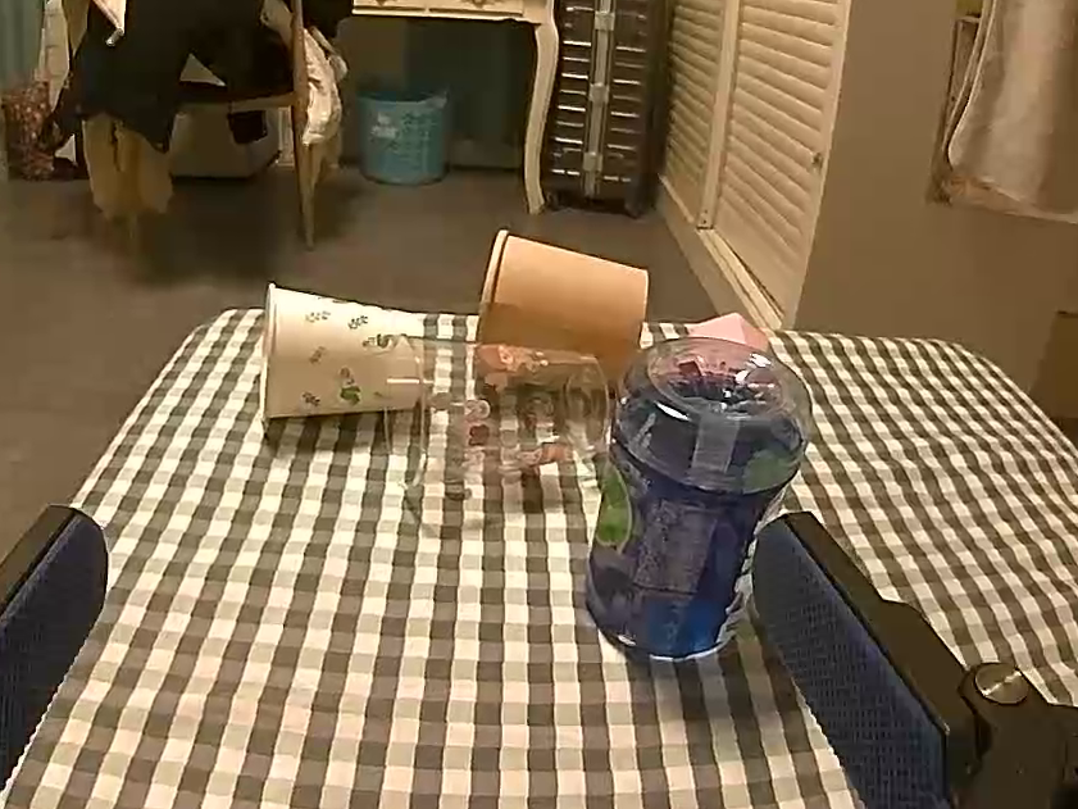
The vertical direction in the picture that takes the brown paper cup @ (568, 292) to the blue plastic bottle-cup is down.
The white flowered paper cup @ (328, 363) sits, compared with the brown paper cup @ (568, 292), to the left in the photo.
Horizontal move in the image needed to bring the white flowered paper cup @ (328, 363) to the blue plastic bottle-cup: right.
